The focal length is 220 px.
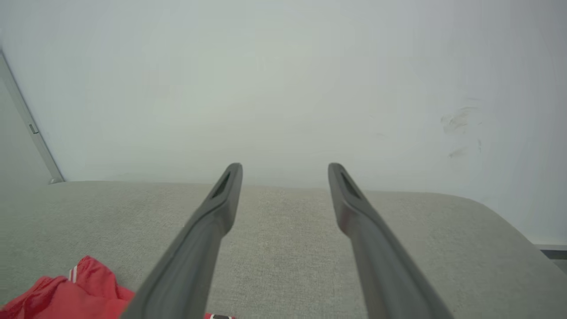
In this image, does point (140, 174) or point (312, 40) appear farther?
point (140, 174)

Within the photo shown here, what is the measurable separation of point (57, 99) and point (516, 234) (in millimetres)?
1253

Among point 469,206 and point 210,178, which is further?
point 210,178

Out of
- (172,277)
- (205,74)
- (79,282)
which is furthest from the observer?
(205,74)

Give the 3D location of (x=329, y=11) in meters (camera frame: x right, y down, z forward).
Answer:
(0.110, -0.335, 0.491)

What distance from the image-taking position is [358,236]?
0.074 meters

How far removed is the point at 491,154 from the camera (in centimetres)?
55.0

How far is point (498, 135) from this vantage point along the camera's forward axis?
0.530m

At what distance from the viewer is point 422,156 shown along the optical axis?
58.0 cm

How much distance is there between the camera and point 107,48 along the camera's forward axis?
60.5cm

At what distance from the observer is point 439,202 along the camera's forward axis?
1.349ft

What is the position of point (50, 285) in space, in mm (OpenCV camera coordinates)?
(-247, 137, 214)

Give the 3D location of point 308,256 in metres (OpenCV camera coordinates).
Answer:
(0.036, 0.135, 0.293)

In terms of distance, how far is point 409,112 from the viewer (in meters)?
0.544

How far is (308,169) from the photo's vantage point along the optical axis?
2.121 feet

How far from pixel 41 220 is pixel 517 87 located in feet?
3.489

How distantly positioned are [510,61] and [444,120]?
0.609 feet

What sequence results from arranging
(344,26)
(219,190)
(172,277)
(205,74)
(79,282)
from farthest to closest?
1. (205,74)
2. (344,26)
3. (79,282)
4. (219,190)
5. (172,277)

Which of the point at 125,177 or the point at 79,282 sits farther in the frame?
the point at 125,177

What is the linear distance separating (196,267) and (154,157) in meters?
0.783

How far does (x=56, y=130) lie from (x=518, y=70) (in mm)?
1417

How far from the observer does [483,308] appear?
0.221m

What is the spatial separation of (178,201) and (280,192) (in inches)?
8.20
